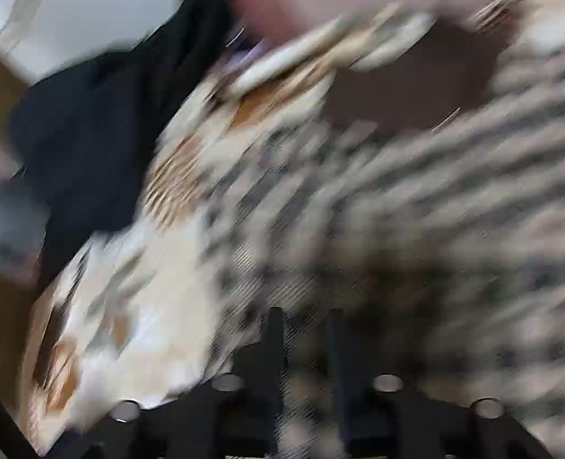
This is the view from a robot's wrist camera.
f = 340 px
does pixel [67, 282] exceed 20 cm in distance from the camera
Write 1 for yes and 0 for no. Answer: 1
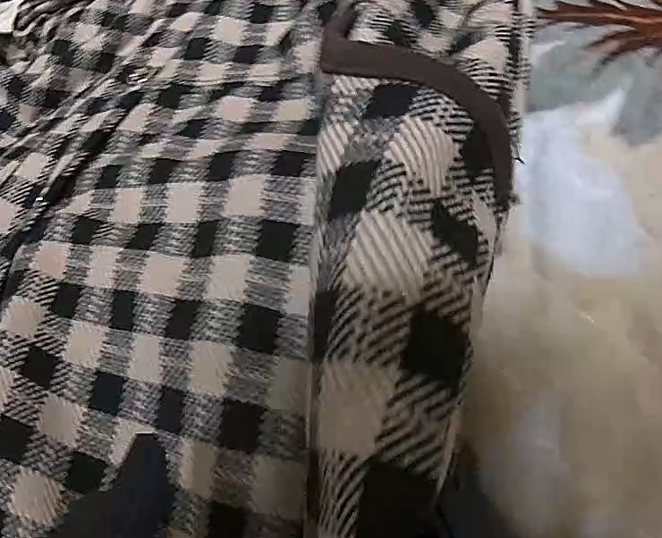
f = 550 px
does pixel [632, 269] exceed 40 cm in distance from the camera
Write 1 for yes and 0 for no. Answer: 0
